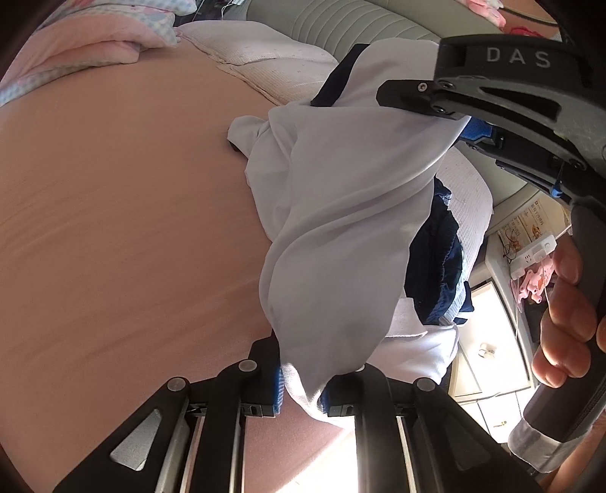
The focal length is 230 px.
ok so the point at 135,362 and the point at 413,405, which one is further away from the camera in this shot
point at 135,362
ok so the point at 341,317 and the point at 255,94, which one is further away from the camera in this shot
point at 255,94
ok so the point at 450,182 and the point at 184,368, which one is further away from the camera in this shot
point at 450,182
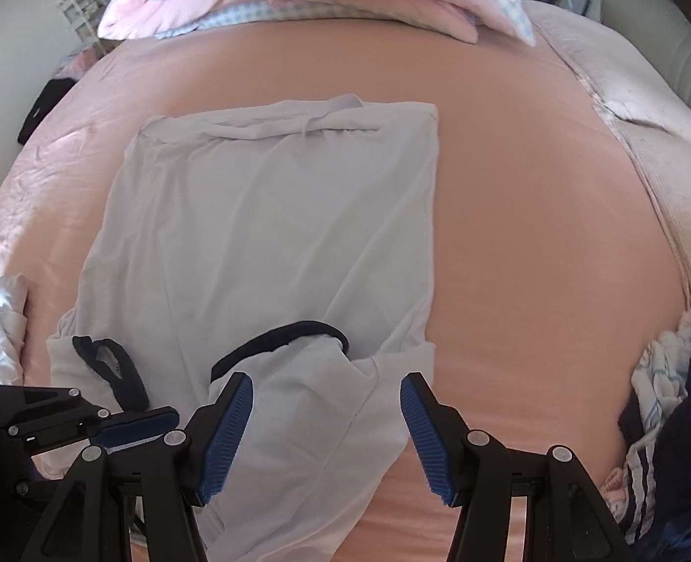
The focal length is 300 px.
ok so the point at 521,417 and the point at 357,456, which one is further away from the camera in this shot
point at 521,417
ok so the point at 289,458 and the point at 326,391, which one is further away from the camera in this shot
point at 326,391
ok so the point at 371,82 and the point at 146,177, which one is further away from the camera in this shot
point at 371,82
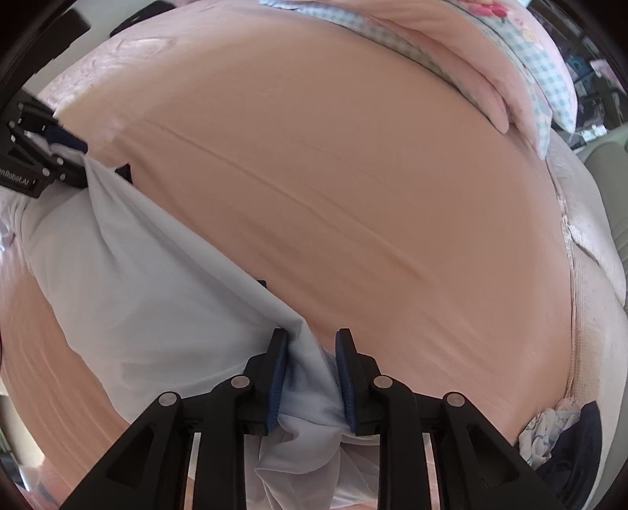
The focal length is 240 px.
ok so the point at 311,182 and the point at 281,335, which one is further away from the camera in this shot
point at 311,182
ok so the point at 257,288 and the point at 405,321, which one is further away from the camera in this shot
point at 405,321
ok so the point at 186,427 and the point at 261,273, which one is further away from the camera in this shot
point at 261,273
